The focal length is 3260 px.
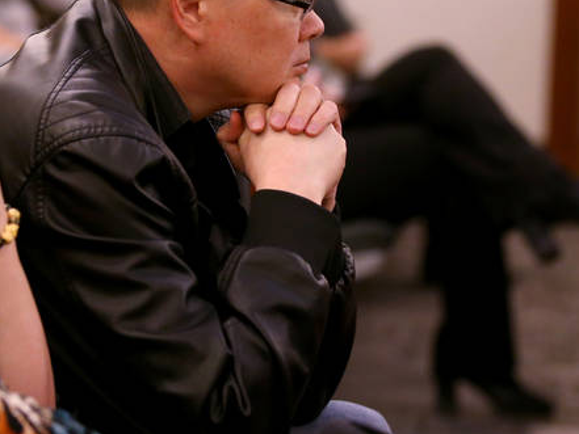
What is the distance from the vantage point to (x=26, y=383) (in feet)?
10.0

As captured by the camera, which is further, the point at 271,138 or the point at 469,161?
the point at 469,161

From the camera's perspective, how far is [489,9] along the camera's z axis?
1264cm

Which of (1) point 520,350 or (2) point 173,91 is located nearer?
(2) point 173,91

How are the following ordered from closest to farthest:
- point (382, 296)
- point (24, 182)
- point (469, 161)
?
1. point (24, 182)
2. point (469, 161)
3. point (382, 296)

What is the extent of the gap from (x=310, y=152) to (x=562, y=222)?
13.9ft

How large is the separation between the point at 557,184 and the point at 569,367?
2.11ft

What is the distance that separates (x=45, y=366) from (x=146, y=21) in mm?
578

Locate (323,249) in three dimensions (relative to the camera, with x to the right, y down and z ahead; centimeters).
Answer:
(3, 3, 331)

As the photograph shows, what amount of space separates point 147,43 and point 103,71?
13 centimetres

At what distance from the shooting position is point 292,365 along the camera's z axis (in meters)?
3.13

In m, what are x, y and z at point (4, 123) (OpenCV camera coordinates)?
(-0.29, -0.09, 3.31)

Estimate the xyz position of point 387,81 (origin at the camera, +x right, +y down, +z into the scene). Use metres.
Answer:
(0.24, -0.33, 7.94)

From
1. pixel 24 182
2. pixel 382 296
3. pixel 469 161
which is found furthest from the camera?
pixel 382 296

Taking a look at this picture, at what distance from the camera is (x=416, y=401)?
7.54m

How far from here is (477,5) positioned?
41.5 feet

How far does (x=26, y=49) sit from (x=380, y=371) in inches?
178

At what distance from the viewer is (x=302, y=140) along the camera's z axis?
3.50 m

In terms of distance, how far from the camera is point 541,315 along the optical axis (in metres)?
9.15

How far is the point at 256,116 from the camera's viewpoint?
141 inches

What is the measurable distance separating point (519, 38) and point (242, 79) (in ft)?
30.0

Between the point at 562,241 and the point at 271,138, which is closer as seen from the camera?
the point at 271,138

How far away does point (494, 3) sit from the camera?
41.4ft
